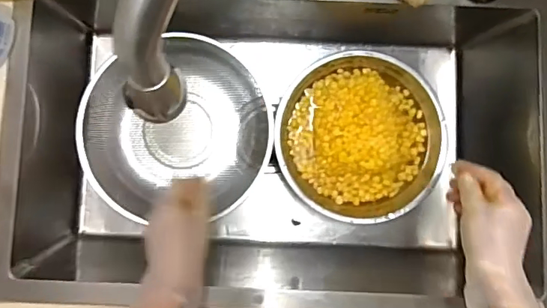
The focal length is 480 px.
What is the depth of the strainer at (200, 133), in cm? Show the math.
Edge pixels: (75, 128), (272, 128)
True span ≈ 30.4 cm
Span in the image = 272 − 75 = 197 px
Depth = focal length × true span / span in the image = 480 × 30.4 / 197 = 74.1 cm
